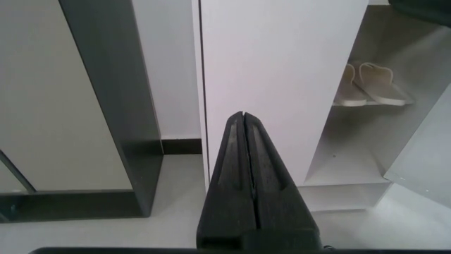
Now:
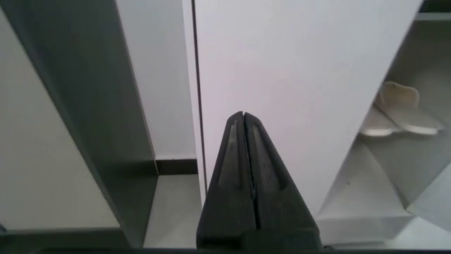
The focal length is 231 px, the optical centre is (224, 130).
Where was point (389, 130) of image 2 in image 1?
[363, 102]
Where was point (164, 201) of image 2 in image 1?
[170, 176]
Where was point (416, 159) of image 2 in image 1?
[392, 131]
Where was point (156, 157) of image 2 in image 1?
[161, 137]
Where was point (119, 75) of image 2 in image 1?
[132, 58]
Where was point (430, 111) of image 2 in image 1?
[402, 88]
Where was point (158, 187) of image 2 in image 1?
[164, 165]
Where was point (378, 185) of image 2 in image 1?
[361, 158]
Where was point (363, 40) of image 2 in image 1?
[332, 20]
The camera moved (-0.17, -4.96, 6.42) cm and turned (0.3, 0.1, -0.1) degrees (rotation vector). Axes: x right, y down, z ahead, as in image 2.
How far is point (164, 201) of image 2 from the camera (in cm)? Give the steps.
Match in image 1: (170, 176)
Lens distortion: small
Corrected for the turn = (170, 176) rotated by (-0.3, -0.1, 0.1) degrees = (169, 177)
Parallax in y = 177 − 201 = -24 px
Pixels from centre = 177 − 130 = 47 px
Depth = (focal length × move down − pixels from centre × move ahead) ÷ parallax = (231 × (-4.96) − 47 × 6.42) ÷ (-24) = (-1145.76 − 301.74) ÷ (-24) = -1447.5 ÷ (-24) = 60.3 cm
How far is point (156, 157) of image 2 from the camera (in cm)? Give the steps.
Match in image 1: (161, 137)
Lens distortion: small
Corrected for the turn = (161, 137) rotated by (-0.3, -0.1, 0.1) degrees = (161, 138)
Parallax in y = 138 − 157 = -19 px
Pixels from centre = 138 − 130 = 8 px
Depth = (focal length × move down − pixels from centre × move ahead) ÷ parallax = (231 × (-4.96) − 8 × 6.42) ÷ (-19) = (-1145.76 − 51.36) ÷ (-19) = -1197.12 ÷ (-19) = 63.0 cm
